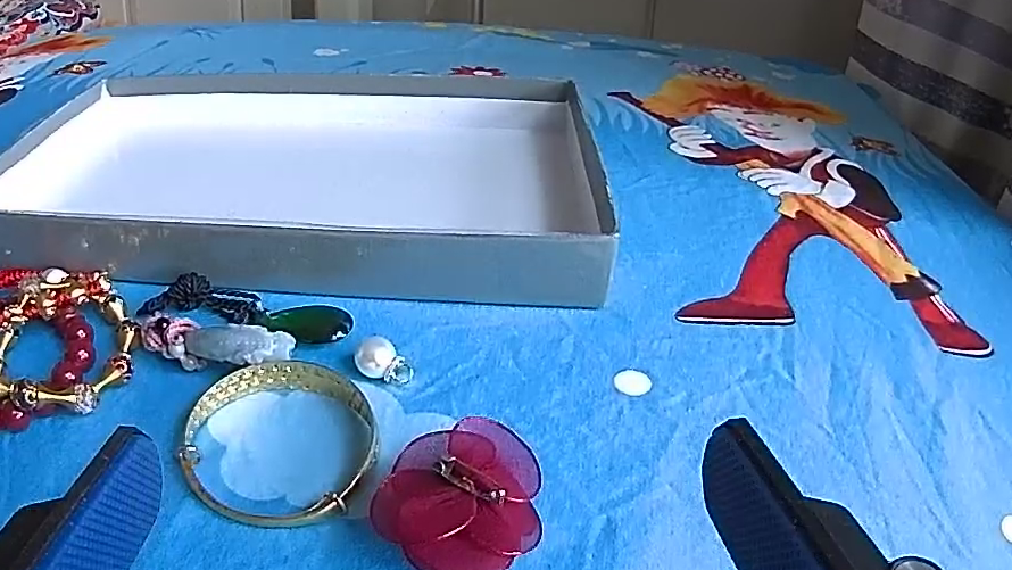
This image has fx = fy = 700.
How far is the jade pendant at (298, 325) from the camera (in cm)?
24.9
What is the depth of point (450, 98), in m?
0.392
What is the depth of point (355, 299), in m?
0.263
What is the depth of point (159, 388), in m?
0.219
